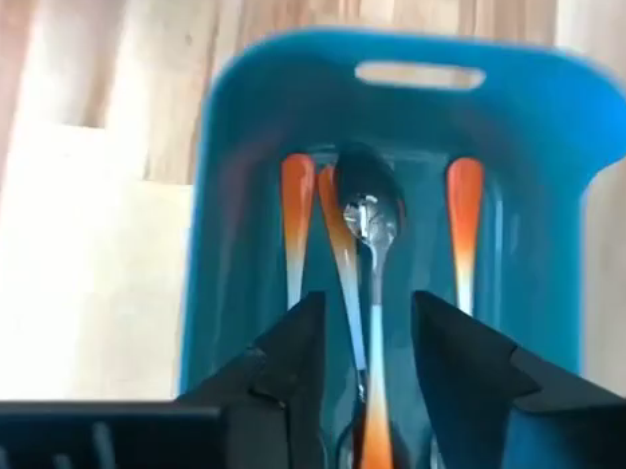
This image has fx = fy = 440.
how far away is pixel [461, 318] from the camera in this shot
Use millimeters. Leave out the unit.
85
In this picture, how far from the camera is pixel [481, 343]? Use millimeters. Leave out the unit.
74
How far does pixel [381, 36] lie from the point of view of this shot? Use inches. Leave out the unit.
5.2
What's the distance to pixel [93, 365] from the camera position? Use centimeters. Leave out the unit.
19.6
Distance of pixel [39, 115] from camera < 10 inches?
yes
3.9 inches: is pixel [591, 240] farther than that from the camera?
yes
